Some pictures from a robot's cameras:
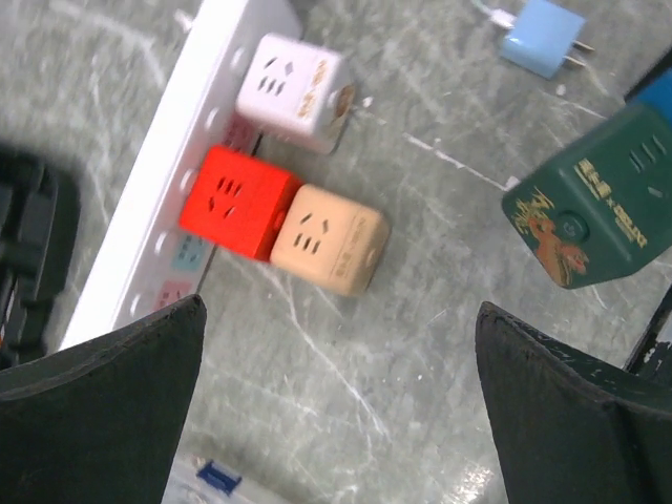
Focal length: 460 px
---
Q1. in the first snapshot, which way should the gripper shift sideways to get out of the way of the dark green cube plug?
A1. left

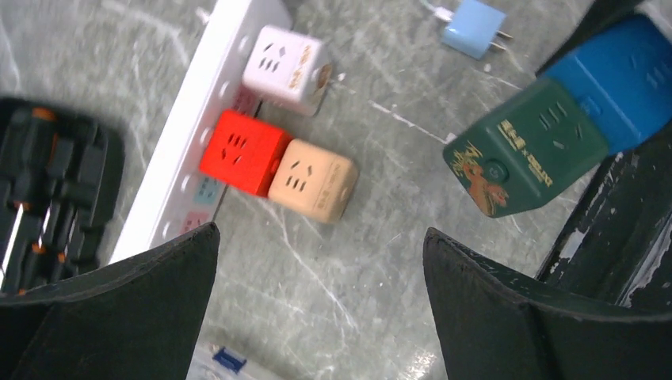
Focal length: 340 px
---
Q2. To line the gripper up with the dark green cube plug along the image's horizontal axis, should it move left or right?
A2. right

